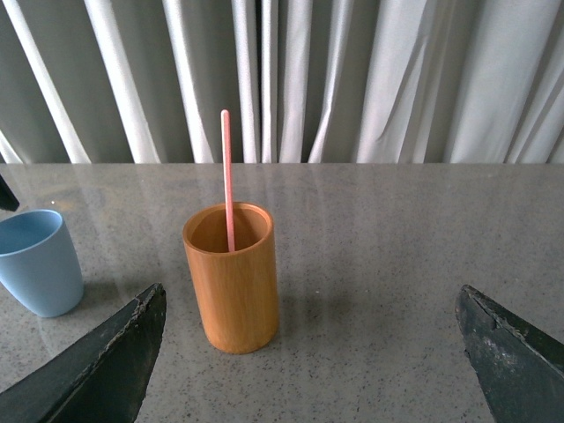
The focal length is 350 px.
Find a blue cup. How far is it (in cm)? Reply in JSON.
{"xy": [40, 268], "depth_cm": 34.5}
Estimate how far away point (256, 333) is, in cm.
34.0
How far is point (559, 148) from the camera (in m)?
0.666
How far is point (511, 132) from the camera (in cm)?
63.7
